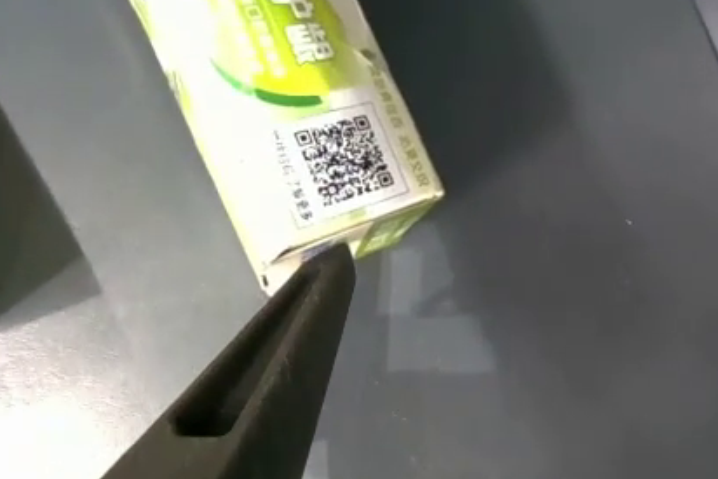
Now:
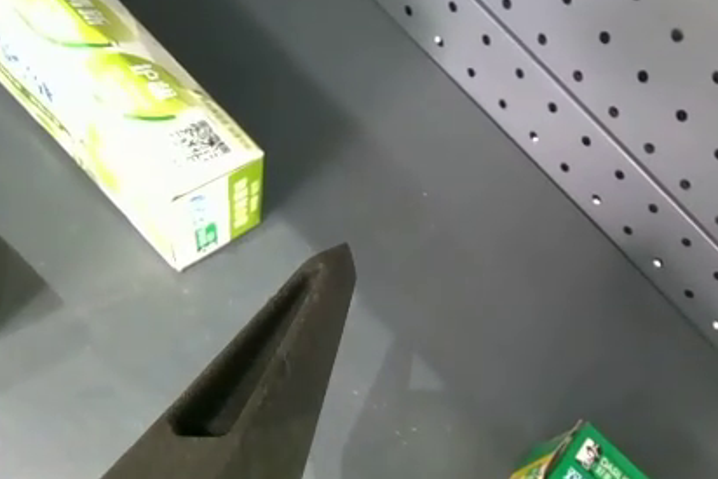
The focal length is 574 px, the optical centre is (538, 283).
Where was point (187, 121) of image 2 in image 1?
[337, 113]
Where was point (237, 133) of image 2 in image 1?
[413, 148]
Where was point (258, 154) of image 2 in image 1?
[435, 194]
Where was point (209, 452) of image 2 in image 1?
on the gripper
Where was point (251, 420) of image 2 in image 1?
on the gripper
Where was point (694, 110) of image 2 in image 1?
out of view
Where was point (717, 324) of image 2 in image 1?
out of view
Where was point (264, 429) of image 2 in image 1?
on the gripper
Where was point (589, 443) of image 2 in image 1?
out of view
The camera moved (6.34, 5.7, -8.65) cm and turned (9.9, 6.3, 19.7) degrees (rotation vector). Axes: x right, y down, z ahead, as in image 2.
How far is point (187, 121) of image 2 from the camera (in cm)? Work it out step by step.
Same point in image 1: (337, 113)
Lens distortion: small
With the camera's turn undone = (337, 113) rotated by (-9.9, -6.3, -19.7) degrees = (240, 298)
Disparity in y = 298 - 121 = 177 px
Pixels from centre = 298 - 283 = 15 px
Depth = (focal length · move down - pixels from centre · move ahead) / disparity = (574 · 5.7 - 15 · (-8.65)) / 177 = (3271.8 - (-129.75)) / 177 = 3401.55 / 177 = 19.2 cm
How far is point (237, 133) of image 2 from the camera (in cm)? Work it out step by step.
Same point in image 1: (413, 148)
Lens distortion: small
With the camera's turn undone = (413, 148) rotated by (-9.9, -6.3, -19.7) degrees = (327, 306)
Disparity in y = 306 - 133 = 173 px
Pixels from centre = 306 - 283 = 23 px
Depth = (focal length · move down - pixels from centre · move ahead) / disparity = (574 · 5.7 - 23 · (-8.65)) / 173 = (3271.8 - (-198.95)) / 173 = 3470.75 / 173 = 20.1 cm
